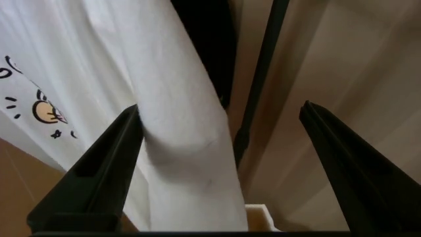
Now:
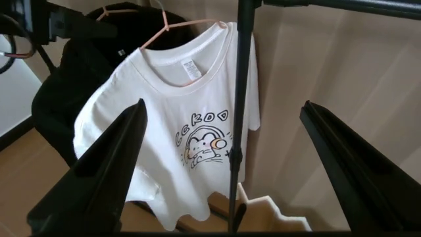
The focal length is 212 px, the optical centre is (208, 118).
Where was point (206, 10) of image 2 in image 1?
out of view
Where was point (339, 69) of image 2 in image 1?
[379, 74]
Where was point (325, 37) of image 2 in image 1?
[371, 32]
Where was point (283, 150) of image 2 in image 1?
[292, 157]
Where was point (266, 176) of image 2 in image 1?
[268, 182]
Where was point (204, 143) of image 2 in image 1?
hidden
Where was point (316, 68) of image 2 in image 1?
[351, 69]
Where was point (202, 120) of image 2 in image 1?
hidden
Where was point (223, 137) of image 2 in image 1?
hidden
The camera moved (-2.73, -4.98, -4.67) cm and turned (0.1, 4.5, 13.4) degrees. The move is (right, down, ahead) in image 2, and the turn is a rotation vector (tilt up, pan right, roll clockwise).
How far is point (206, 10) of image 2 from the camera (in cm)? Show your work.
Same point in image 1: out of view, so can't triangulate
Estimated depth ≈ 56.5 cm
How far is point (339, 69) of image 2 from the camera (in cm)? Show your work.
Same point in image 1: (379, 74)
Lens distortion: too large to triangulate
Estimated depth ≈ 50.8 cm
